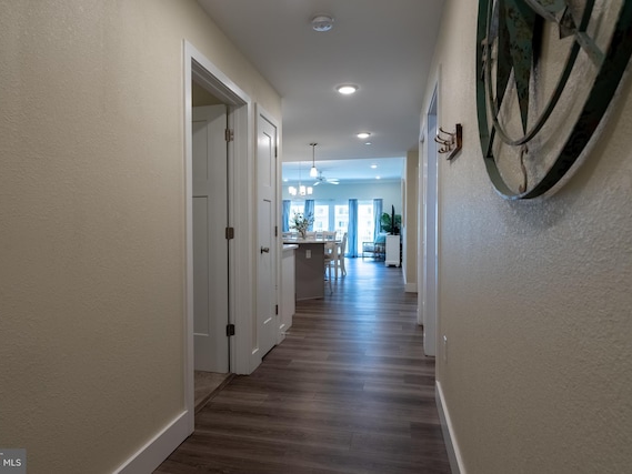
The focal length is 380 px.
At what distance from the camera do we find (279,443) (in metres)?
2.01

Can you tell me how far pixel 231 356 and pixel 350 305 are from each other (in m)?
2.80

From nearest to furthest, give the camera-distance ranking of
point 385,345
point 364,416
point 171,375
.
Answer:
point 171,375 < point 364,416 < point 385,345

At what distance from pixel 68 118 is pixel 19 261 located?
1.64 feet

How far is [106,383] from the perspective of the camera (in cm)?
146

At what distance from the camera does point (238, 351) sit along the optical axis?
2902mm

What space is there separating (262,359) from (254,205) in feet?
4.34

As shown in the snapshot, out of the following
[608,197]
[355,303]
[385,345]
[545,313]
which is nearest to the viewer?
[608,197]

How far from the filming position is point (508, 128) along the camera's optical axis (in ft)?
3.21

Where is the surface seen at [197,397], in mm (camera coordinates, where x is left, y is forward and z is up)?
(784, 2484, -1062)

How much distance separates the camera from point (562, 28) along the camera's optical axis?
0.62 metres

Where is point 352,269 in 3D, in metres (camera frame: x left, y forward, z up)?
(-0.96, 10.02, -0.85)

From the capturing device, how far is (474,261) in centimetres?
137

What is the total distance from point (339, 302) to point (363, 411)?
3347mm

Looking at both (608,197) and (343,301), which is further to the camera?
(343,301)

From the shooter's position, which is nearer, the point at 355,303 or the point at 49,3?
the point at 49,3

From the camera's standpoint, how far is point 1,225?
41.6 inches

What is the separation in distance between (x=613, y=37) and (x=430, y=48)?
2508 mm

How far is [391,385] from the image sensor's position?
9.09ft

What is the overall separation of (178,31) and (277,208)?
181 centimetres

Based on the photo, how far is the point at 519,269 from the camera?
0.88 m

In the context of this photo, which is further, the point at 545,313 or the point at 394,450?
the point at 394,450

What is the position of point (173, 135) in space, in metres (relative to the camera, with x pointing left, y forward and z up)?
(0.72, 1.90, 0.51)
